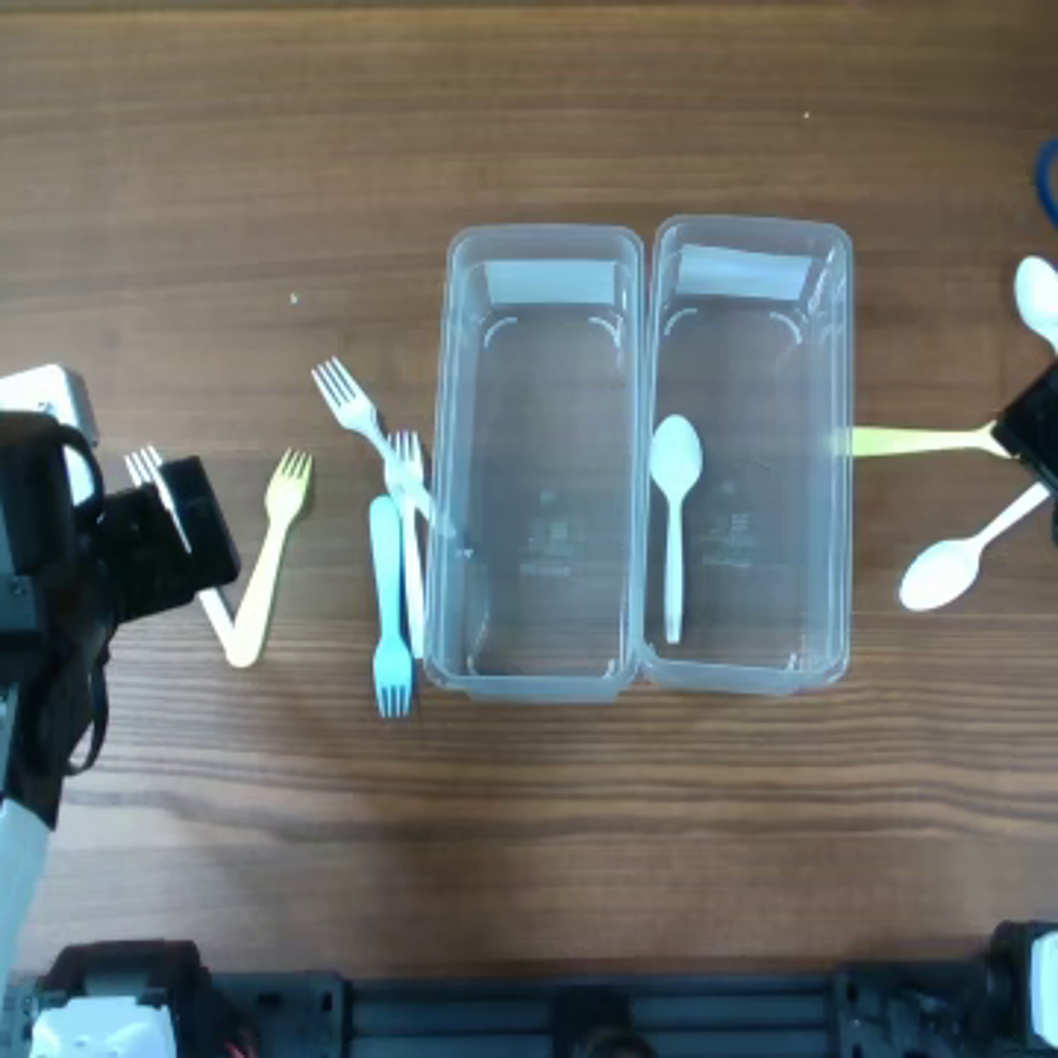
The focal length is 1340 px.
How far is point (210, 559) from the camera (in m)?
0.687
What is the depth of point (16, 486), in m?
0.538
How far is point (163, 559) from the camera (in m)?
0.664
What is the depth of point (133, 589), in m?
0.664
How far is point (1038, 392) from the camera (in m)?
0.725
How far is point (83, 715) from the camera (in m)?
0.541
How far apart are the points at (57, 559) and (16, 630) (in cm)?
3.6
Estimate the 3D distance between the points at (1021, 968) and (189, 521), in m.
0.487
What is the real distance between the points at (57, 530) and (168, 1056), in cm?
28.6
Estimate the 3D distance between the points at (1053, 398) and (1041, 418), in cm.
1.3
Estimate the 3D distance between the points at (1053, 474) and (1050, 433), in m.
0.022
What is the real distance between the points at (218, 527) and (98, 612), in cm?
9.6
